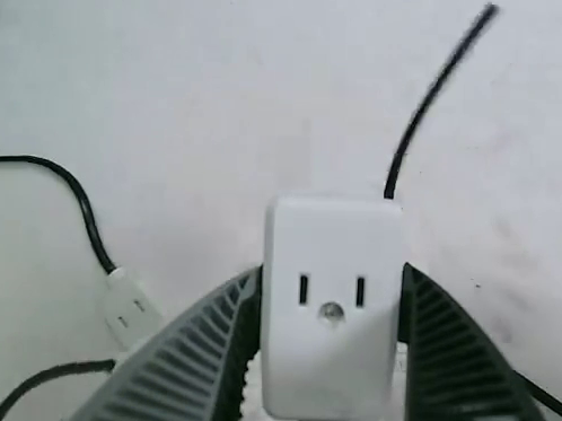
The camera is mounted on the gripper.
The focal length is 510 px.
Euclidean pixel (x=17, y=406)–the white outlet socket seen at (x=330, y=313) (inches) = 9.3
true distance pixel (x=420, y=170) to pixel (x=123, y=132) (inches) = 5.5
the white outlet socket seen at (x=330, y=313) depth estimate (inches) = 4.5
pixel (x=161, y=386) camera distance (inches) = 3.5
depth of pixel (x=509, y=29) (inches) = 8.5
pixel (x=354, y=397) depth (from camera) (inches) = 4.5
